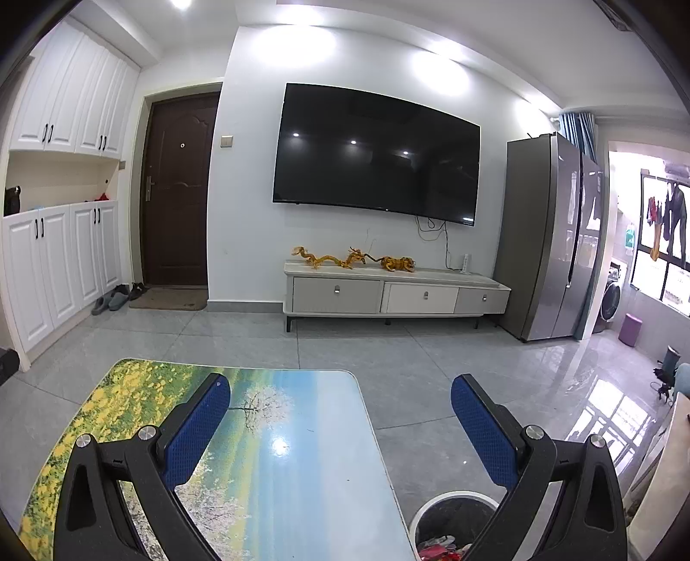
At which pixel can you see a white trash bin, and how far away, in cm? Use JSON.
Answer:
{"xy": [436, 518], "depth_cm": 44.2}

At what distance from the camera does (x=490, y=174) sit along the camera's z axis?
6.050 ft

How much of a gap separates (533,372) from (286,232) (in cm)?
195.8

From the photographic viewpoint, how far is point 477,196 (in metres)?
1.90

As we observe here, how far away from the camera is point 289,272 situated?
156.9 cm

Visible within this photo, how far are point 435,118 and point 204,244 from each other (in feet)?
7.47

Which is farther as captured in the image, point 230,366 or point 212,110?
point 212,110

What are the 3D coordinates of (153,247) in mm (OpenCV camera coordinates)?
(-1875, -536, 2149)

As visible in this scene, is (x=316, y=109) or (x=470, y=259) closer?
(x=316, y=109)

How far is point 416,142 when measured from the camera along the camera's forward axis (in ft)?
5.29

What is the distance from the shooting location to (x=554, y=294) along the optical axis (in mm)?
1661

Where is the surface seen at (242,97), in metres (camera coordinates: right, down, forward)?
(-0.691, -1.433, 1.372)

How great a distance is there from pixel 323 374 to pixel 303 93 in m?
1.76

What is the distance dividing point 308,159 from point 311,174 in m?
0.11

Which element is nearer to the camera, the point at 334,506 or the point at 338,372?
the point at 334,506

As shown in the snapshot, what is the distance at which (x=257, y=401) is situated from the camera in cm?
45.1

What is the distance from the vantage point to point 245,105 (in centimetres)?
139.7

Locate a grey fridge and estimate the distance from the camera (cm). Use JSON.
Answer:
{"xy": [548, 242], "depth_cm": 151.6}

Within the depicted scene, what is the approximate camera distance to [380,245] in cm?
191.3
